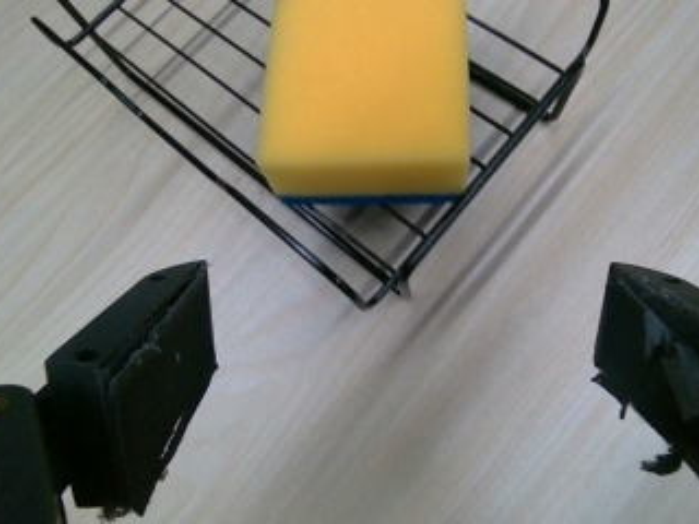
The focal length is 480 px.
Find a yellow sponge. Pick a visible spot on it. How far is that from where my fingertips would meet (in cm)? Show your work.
Where the fingertips would meet: pixel (403, 293), depth ~ 11.4 cm
Yellow sponge: pixel (363, 121), depth ~ 15.0 cm
Ahead = object depth - fingertip depth = 15.0 - 11.4 = 3.6 cm
Right of the fingertips ~ -0.9 cm
Down from the fingertips ~ -5.2 cm
Straight-line distance = sqrt(ahead**2 + right**2 + down**2) = sqrt(3.6**2 + (-0.9)**2 + (-5.2)**2) = 6.4 cm
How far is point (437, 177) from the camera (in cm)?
15.3
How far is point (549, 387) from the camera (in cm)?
18.5
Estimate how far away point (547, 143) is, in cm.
21.4
